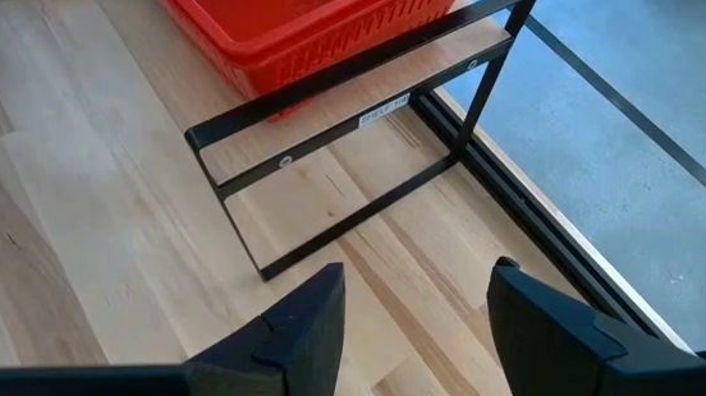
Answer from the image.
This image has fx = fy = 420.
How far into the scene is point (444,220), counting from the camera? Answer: about 14.1 in
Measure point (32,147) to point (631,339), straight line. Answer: about 17.1 in
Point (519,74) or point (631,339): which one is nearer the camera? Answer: point (631,339)
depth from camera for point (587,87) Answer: about 61.4 in
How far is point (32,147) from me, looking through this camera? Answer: about 14.2 in
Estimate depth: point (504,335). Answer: about 3.6 in
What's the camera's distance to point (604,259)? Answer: about 13.2 in
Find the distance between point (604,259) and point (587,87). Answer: about 58.7 in
